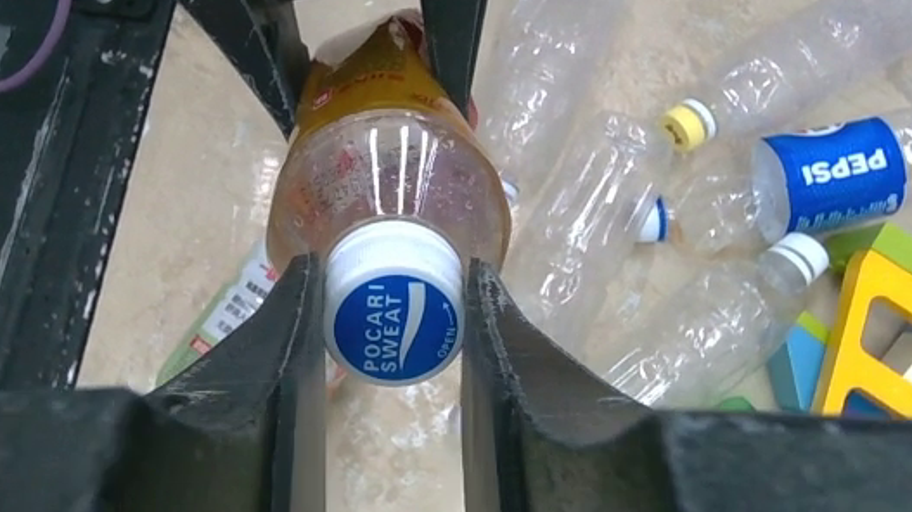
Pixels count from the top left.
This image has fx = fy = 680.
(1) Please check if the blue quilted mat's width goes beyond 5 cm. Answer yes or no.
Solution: I can't find the blue quilted mat in this picture.
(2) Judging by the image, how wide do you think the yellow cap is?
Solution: 2.7 cm.
